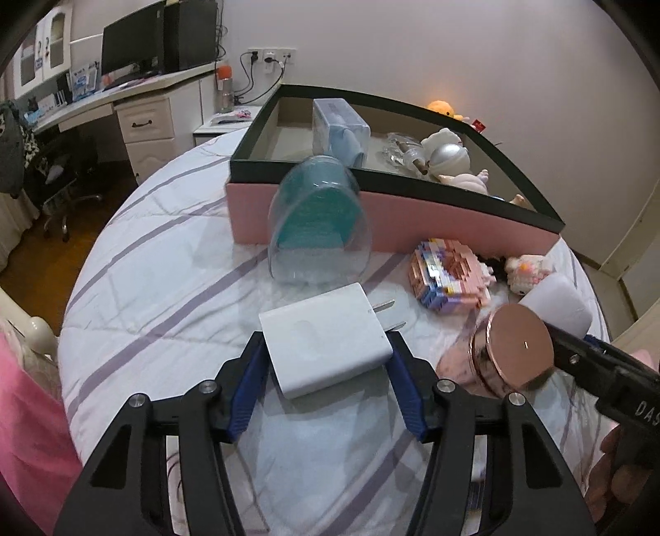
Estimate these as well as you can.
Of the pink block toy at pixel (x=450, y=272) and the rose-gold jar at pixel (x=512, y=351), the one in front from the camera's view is the rose-gold jar.
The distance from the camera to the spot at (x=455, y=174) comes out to 22 centimeters.
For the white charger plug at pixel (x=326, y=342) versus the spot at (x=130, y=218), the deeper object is the spot at (x=130, y=218).
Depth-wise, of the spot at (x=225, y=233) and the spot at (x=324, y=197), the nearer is the spot at (x=324, y=197).
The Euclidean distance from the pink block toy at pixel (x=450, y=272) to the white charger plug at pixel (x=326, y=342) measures 9 centimeters.
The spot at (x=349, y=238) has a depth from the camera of 12 centimeters.
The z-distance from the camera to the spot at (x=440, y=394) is 7 centimeters.
